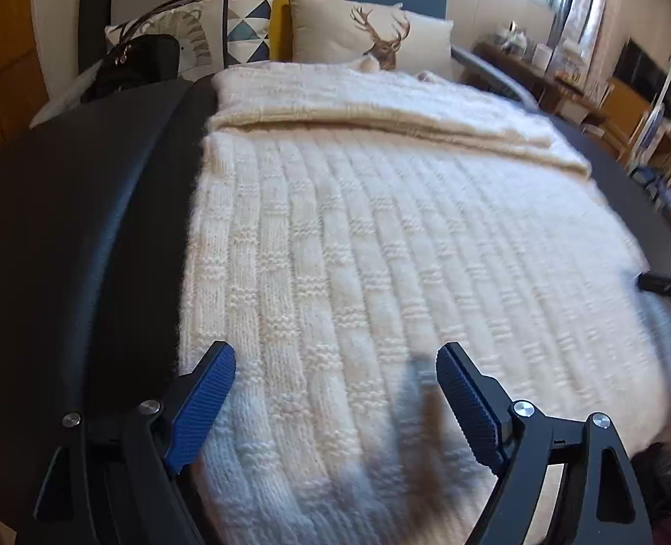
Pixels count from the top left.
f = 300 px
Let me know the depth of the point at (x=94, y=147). 24.3 centimetres
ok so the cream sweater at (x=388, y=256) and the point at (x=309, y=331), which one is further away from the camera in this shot the cream sweater at (x=388, y=256)
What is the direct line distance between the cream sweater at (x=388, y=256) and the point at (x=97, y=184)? 26.4 centimetres
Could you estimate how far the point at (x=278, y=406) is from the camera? 11.1 centimetres
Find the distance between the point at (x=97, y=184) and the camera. 20.7 centimetres
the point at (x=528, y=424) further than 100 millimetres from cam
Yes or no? no
